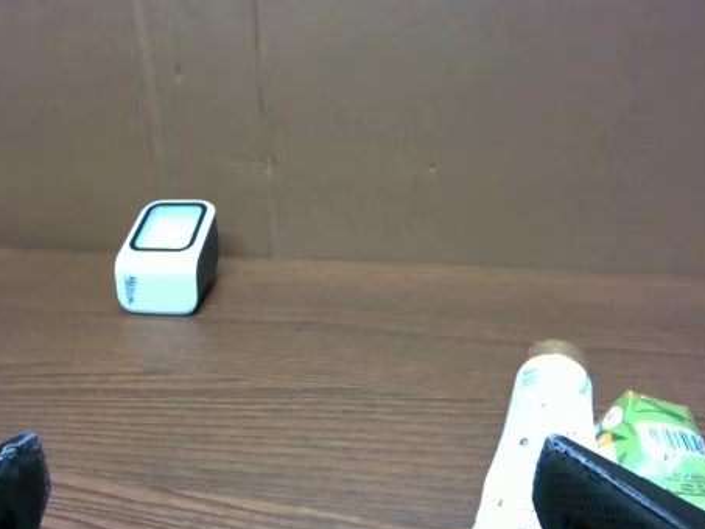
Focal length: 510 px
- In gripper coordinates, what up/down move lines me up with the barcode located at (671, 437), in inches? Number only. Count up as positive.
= -4.7
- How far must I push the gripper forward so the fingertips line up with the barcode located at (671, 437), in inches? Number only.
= 5.5
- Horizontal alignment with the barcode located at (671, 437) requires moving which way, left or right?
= right
